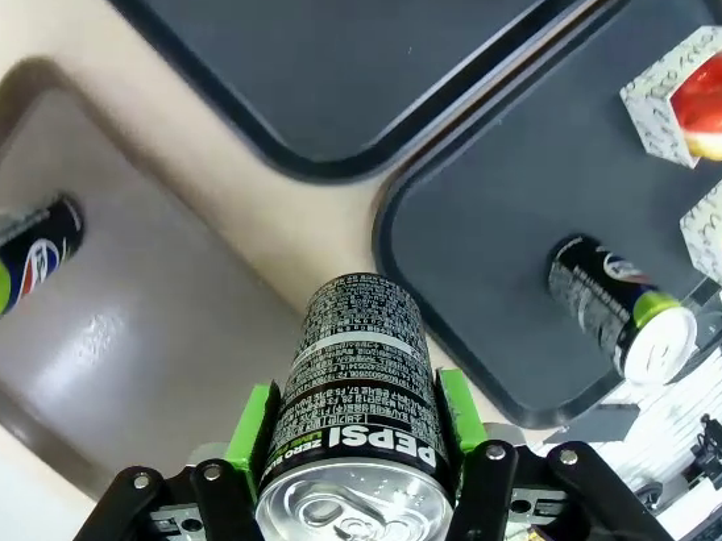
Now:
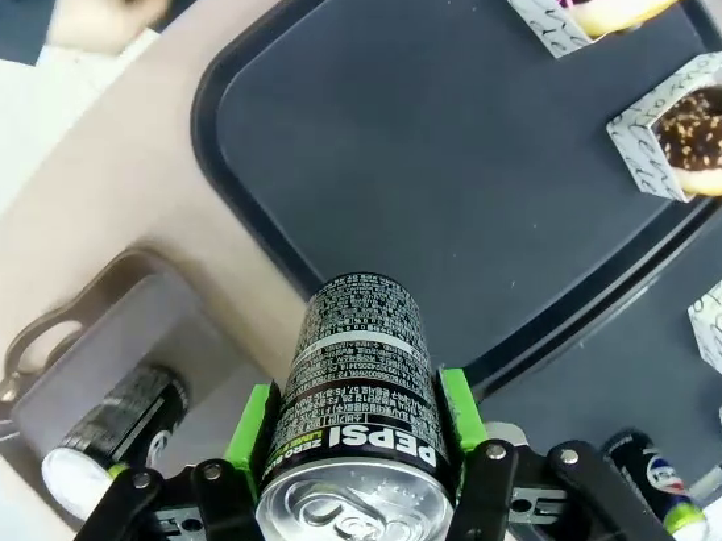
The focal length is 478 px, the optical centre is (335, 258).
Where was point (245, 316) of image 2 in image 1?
[133, 117]
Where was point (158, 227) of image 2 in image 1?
[49, 42]
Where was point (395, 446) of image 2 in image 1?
on the gripper
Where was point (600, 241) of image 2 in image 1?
[503, 8]
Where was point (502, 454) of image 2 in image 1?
on the gripper
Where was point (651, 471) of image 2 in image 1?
[608, 265]
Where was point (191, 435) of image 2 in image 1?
[92, 269]
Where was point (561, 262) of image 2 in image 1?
[463, 28]
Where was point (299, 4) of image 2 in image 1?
out of view
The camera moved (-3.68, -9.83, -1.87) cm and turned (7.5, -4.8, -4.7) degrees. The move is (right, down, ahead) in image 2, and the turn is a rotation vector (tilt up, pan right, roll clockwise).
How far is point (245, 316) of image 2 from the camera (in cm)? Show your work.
In image 1: (133, 117)
Lens distortion: too large to triangulate
Estimated depth: about 30.8 cm
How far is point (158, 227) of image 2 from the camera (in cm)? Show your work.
In image 1: (49, 42)
Lens distortion: too large to triangulate
Estimated depth: about 29.8 cm
